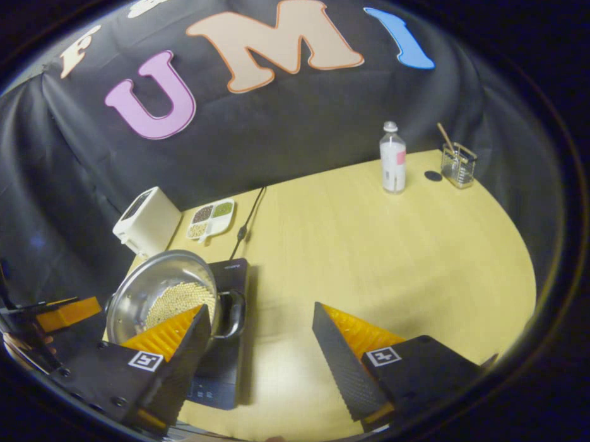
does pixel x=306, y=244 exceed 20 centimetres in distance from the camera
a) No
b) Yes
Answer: b
